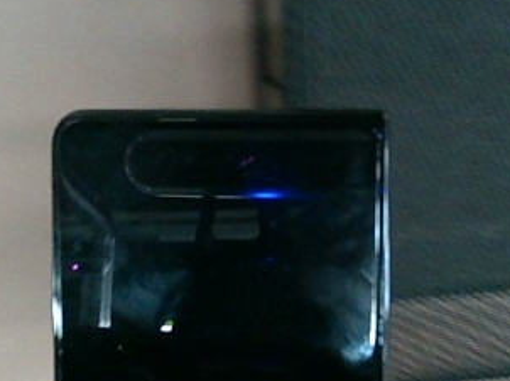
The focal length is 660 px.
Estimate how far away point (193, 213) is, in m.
0.134
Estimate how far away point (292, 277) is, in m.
0.135
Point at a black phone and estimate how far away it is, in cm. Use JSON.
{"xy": [220, 236], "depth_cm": 13.5}
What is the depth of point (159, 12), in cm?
33.0
